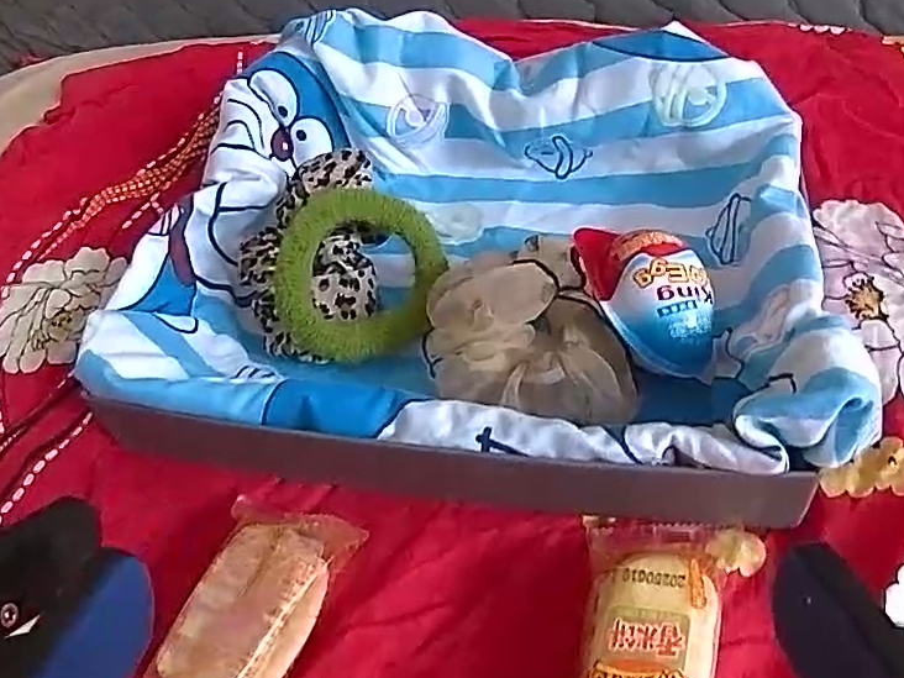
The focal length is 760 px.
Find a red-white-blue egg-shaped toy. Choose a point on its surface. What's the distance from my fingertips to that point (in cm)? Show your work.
Where the fingertips would meet: pixel (474, 542), depth ≈ 12.9 cm
Red-white-blue egg-shaped toy: pixel (655, 293), depth ≈ 28.5 cm
Ahead = object depth - fingertip depth = 28.5 - 12.9 = 15.6 cm
Right of the fingertips ≈ 7.0 cm
Down from the fingertips ≈ -5.2 cm
Straight-line distance = sqrt(ahead^2 + right^2 + down^2) = sqrt(15.6^2 + 7.0^2 + (-5.2)^2) = 17.9 cm
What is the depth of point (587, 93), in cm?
37.0
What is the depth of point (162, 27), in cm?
66.4
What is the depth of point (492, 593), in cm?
25.8
